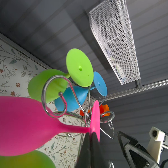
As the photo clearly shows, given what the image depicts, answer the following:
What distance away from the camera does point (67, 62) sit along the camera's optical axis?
16.8 centimetres

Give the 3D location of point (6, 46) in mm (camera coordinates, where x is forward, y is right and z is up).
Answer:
(416, -318, 145)

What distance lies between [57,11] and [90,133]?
415 mm

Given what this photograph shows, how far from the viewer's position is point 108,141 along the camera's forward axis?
85.1 cm

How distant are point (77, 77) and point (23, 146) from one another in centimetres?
12.0

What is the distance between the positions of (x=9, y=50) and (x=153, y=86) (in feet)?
3.296

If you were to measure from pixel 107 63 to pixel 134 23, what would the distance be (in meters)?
0.242

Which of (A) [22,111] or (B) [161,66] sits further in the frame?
(B) [161,66]

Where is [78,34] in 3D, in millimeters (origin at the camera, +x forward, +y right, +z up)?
(432, -22, 213)

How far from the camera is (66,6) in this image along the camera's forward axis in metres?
0.346

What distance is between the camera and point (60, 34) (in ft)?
1.428

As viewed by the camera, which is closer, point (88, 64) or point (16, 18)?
point (88, 64)

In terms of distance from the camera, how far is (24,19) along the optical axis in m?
0.386

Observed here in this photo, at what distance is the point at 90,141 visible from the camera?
8.0 centimetres

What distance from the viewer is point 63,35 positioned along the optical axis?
0.438m

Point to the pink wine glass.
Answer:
[6, 125]

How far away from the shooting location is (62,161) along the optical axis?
47.9 centimetres

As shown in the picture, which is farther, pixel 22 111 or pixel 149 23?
pixel 149 23
